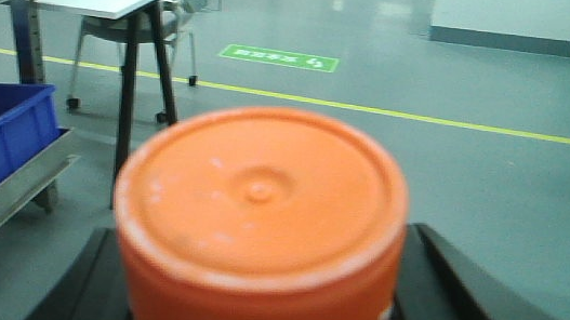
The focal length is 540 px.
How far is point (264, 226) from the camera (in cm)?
7.5
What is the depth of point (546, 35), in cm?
340.1
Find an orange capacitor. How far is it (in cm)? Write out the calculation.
Location: (260, 209)
Edge pixels: (120, 249), (401, 249)
Apparent size = 401 − 120 = 281 px
Real size ≈ 4.0 cm
Depth = focal length × real size ÷ apparent size = 540 × 4.0 ÷ 281 = 7.7 cm
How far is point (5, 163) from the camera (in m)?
1.430
